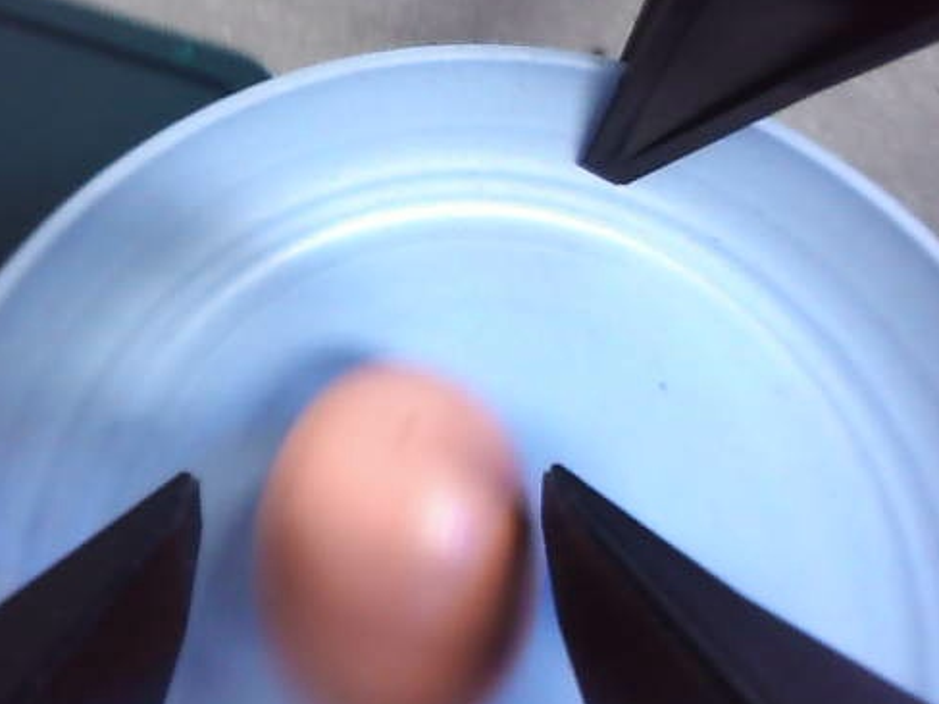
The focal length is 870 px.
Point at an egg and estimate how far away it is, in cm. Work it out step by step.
Position in the image: (389, 543)
Edges: (256, 550), (528, 550)
Size in pixels = 528 − 256 = 272 px
Actual size ≈ 3.8 cm
Depth = focal length × actual size / size in pixels = 870 × 3.8 / 272 = 12.2 cm
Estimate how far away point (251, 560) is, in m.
0.153
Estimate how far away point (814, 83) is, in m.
0.113
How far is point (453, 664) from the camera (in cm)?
11.2
